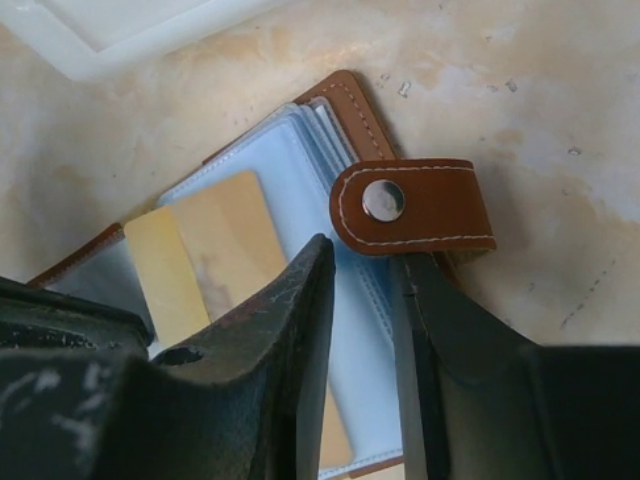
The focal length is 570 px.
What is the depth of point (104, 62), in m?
0.154
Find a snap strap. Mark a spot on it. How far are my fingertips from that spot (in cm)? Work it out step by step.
Where the fingertips would meet: pixel (364, 246), depth: about 14.9 cm
Snap strap: pixel (415, 205), depth: about 13.1 cm
Forward = object depth - fingertip depth = 13.1 - 14.9 = -1.8 cm
Right of the fingertips: about 1.2 cm
Down from the fingertips: about -1.2 cm
Total distance = sqrt(forward^2 + right^2 + down^2) = sqrt((-1.8)^2 + 1.2^2 + (-1.2)^2) = 2.5 cm
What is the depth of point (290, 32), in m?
0.168
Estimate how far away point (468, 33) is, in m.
0.147
